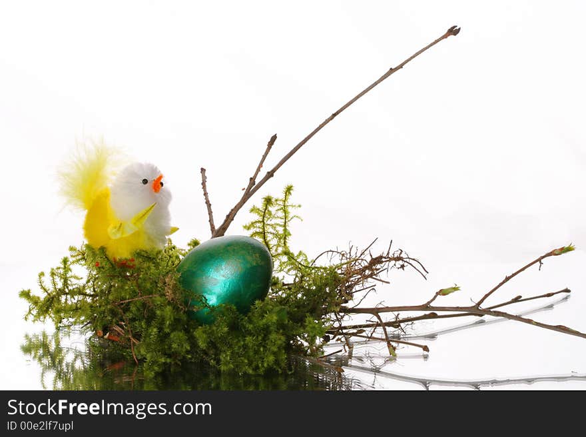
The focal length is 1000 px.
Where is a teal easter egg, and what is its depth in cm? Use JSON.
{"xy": [226, 274], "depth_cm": 59.6}
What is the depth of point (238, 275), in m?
0.596
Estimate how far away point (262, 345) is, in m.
0.582
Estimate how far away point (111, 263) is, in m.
0.622
